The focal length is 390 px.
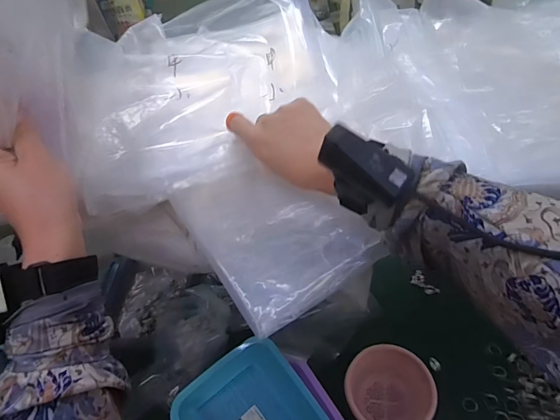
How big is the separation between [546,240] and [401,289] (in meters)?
0.59

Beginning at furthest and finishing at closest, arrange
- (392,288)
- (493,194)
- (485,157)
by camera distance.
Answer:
(392,288) > (485,157) > (493,194)

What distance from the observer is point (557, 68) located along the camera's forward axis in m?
0.48

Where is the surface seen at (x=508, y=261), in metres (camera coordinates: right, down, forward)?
(0.157, 0.036, 0.259)

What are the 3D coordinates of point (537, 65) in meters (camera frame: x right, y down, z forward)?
(0.341, -0.191, 0.502)

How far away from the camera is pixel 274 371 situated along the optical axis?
704 millimetres

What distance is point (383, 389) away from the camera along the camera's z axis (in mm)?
733

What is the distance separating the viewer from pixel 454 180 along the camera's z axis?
0.956ft

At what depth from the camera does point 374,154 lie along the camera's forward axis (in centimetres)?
28.4

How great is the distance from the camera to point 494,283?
277 mm

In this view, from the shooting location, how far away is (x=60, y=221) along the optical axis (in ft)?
1.00

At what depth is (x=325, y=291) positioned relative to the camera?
0.39 meters

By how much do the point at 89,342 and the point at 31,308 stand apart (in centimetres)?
4.9

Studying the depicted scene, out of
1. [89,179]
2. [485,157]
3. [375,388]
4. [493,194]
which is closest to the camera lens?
[493,194]

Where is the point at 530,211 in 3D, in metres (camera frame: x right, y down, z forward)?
(0.170, 0.001, 0.257)

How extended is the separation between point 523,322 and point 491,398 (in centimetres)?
55.4

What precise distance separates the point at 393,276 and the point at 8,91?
0.72 metres

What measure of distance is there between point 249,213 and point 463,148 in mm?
250

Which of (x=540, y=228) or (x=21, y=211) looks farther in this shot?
(x=21, y=211)

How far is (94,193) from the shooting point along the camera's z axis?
0.36 m

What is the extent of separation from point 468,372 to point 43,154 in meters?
0.78

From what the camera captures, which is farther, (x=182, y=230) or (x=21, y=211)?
(x=182, y=230)

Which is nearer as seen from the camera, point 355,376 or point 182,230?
point 182,230
